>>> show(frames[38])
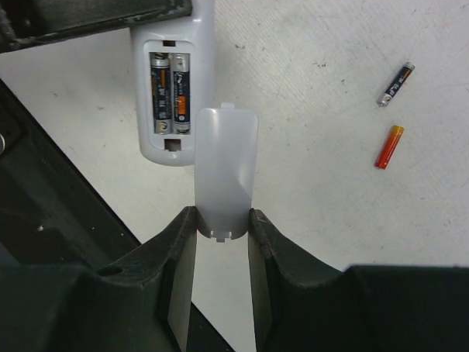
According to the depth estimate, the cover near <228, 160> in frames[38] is 5 in from the camera.
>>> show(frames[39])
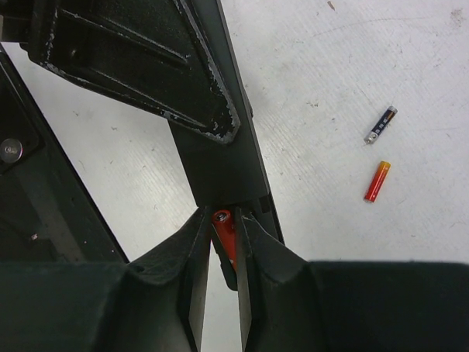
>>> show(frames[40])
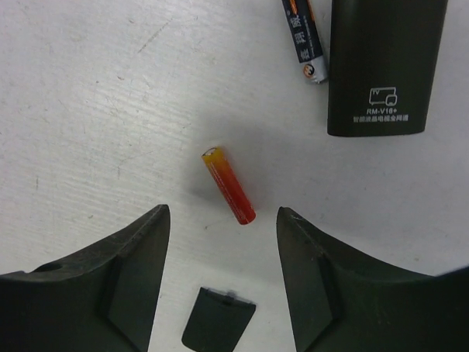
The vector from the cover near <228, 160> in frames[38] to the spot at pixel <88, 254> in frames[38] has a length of 11 in.
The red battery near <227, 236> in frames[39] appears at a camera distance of 6 in.
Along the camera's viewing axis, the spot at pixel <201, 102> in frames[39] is 5 in out.
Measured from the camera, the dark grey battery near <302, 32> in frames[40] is 5 in away.
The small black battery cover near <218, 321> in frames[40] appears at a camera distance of 8 in.
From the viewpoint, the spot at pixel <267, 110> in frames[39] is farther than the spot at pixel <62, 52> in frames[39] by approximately 9 in.
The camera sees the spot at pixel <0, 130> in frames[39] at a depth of 14 in.
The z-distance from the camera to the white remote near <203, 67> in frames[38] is 6 in.
